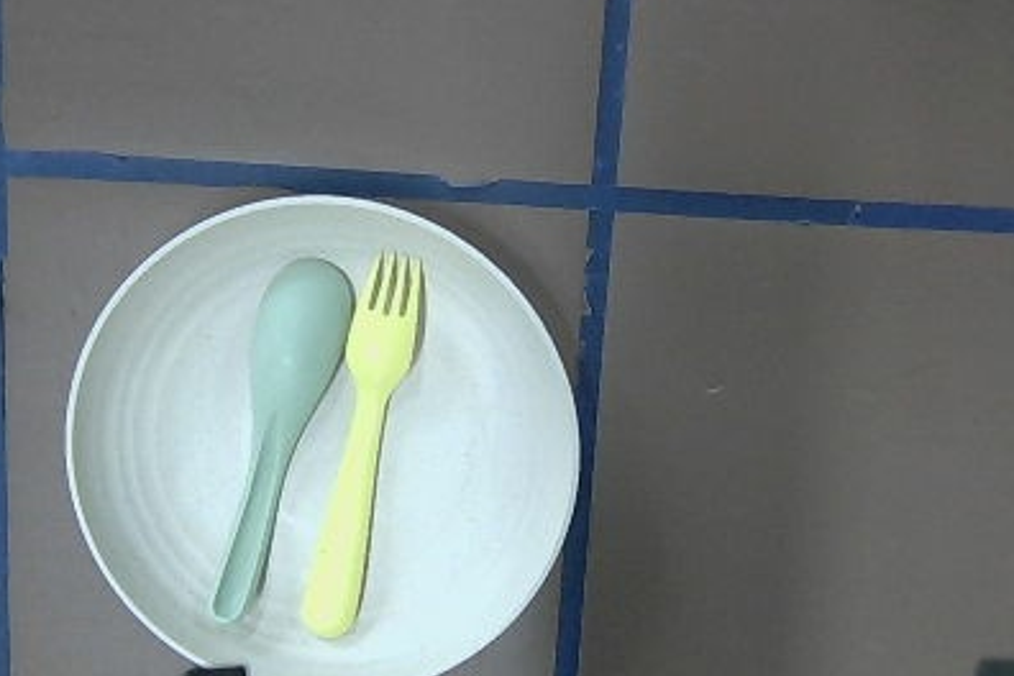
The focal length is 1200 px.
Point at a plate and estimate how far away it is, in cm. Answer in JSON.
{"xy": [482, 446], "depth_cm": 48.5}
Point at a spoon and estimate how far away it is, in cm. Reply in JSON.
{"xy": [300, 334], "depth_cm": 46.2}
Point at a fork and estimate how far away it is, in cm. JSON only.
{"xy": [385, 326], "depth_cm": 46.3}
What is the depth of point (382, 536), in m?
0.493
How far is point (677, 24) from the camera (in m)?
0.455
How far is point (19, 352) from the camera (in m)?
0.482
